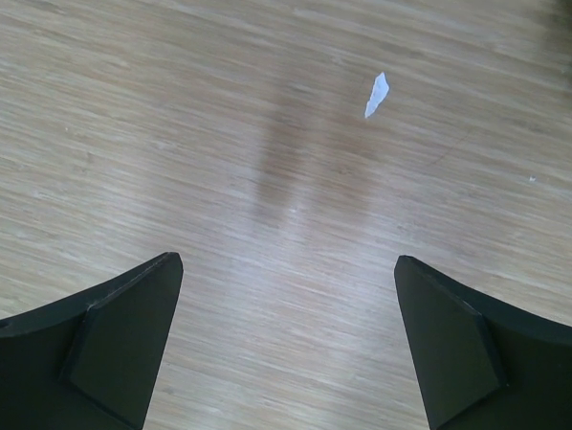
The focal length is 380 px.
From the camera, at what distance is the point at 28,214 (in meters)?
0.28

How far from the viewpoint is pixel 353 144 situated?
25.1cm

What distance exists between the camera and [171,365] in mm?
299

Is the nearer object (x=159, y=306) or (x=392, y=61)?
(x=159, y=306)

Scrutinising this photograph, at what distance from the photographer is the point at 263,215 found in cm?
26.7

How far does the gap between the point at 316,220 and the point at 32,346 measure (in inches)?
8.24

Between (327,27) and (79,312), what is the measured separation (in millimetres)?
221

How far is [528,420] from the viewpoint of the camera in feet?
0.22

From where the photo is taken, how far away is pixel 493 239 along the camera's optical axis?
25.4cm

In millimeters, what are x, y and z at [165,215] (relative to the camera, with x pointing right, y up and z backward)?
(-88, 0, -274)

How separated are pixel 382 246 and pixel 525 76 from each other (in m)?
0.14

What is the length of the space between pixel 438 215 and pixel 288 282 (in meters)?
0.12

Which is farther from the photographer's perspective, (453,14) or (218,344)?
(218,344)

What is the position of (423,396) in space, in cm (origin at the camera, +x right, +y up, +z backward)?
(4.4, -5.8, -11.7)

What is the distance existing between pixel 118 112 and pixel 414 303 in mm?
234

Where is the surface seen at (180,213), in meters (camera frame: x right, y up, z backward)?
(-0.076, 0.001, -0.272)

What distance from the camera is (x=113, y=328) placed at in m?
0.10

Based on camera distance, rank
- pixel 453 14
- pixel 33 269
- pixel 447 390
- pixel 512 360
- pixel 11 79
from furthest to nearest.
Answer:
pixel 33 269 > pixel 11 79 > pixel 453 14 > pixel 447 390 > pixel 512 360

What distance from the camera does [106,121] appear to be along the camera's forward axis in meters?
0.26

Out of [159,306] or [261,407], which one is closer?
[159,306]

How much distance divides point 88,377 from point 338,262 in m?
0.20

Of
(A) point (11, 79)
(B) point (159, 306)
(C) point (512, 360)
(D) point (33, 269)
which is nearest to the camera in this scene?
(C) point (512, 360)

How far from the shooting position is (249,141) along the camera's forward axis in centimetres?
25.7
